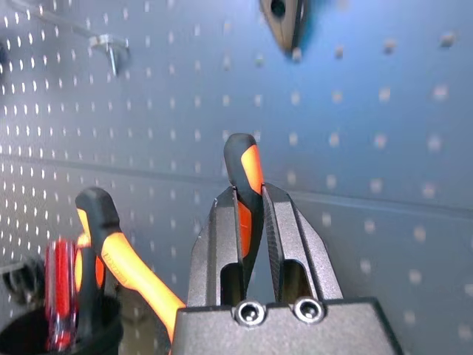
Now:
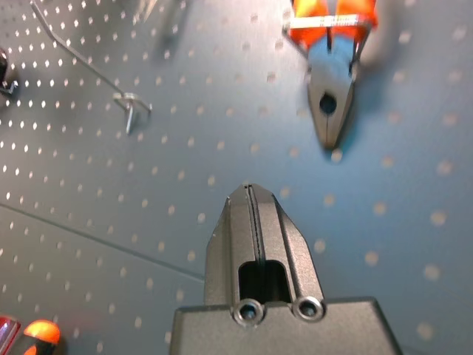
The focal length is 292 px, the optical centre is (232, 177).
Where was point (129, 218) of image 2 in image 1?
[142, 148]
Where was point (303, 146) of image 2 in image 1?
[266, 52]
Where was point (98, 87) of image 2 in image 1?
[74, 35]
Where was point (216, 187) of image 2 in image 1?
[202, 106]
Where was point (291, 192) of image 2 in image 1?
[263, 96]
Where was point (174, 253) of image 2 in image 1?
[184, 167]
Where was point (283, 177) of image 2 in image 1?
[255, 84]
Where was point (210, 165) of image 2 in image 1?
[193, 87]
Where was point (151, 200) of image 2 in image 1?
[154, 129]
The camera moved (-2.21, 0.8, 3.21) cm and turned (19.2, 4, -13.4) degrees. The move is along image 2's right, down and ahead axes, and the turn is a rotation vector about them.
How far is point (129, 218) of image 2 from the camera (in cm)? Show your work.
In image 1: (142, 148)
Lens distortion: small
Without the rotation = (142, 148) rotated by (-19.2, -4, 13.4) degrees = (116, 223)
Disparity in x = 116 - 129 = -13 px
Pixels from centre = 116 - 232 = -116 px
Depth = (focal length · move right - pixels from centre · move ahead) / disparity = (292 · (-2.21) - (-116) · 3.21) / (-13) = (-645.32 - (-372.36)) / (-13) = -272.96 / (-13) = 21.0 cm
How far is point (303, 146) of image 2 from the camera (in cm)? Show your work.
In image 1: (266, 52)
Lens distortion: small
Without the rotation = (266, 52) rotated by (-19.2, -4, 13.4) degrees = (259, 164)
Disparity in x = 259 - 303 = -44 px
Pixels from centre = 259 - 232 = 27 px
Depth = (focal length · move right - pixels from centre · move ahead) / disparity = (292 · (-2.21) - 27 · 3.21) / (-44) = (-645.32 - 86.67) / (-44) = -731.99 / (-44) = 16.6 cm
